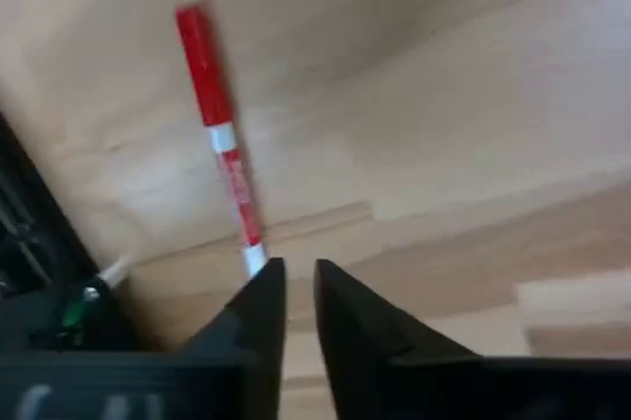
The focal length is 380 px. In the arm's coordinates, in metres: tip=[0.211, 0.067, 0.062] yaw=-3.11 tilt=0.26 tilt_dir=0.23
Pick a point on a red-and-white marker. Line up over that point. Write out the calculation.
Red-and-white marker: pixel (222, 147)
Going straight down, the gripper lands at: (333, 198)
Error right in the image ≈ -0.049 m
Error up in the image ≈ 0.022 m
Image right, in the arm's axes = (cos(yaw), sin(yaw)) = (cos(-3.11), sin(-3.11)) = (-1.000, -0.032)
Image up, in the arm's axes = (-sin(yaw), cos(yaw)) = (0.032, -1.000)
Move = error right · image right + error up · image up = -0.049 · (-1.000, -0.032) + 0.022 · (0.032, -1.000) = (0.050, -0.020) m
Goal = tip + move = (0.211, 0.067) + (0.050, -0.020) = (0.261, 0.047) m
Length of the move = √(0.050² + (-0.020)²) = 0.054 m
Lined up before the move (within 0.02 m)? 0.054 ≥ 0.02, so no
